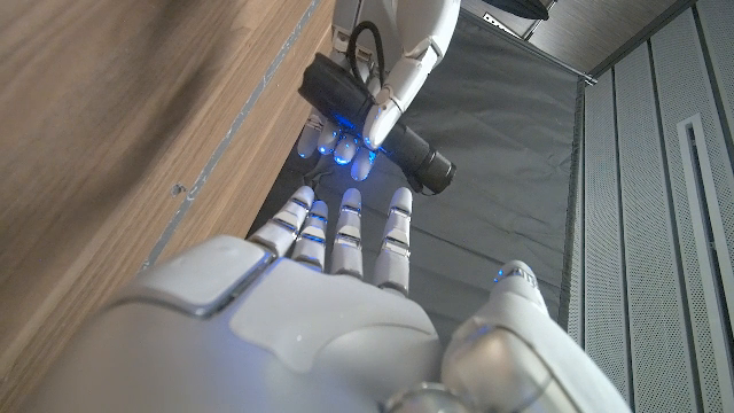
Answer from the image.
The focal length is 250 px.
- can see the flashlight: Yes.
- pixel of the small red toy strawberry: Not in this picture.
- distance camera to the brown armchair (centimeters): Not in frame.
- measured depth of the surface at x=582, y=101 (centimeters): 97.8
